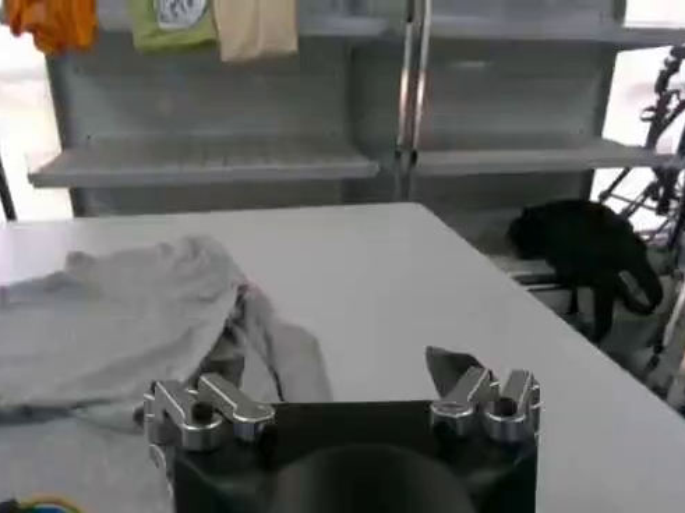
### Give me the range from the camera to the T-shirt @ (85, 335).
About 1.3 feet.

### What's the distance to the spot at (540, 138) from the camera position?
Its depth is about 5.6 feet.

### Work out how far the spot at (554, 240) is from the camera's viewpoint.
Somewhere near 4.8 feet.

### I need to know if the spot at (101, 273) is closer than 3 feet to the camera. Return a boolean.
true

### Which is nearer to the camera, would you say: the spot at (112, 361) or the spot at (449, 158)?
The spot at (112, 361) is nearer the lens.

### How far is it from the spot at (554, 240) over to the T-shirt @ (85, 335)?
That's roughly 4.6 feet.

### Verify: the spot at (528, 23) has smaller depth from the camera than the spot at (2, 142). Return a boolean.
true

### The spot at (2, 142) from the spot at (449, 158), distance?
Roughly 5.1 feet.

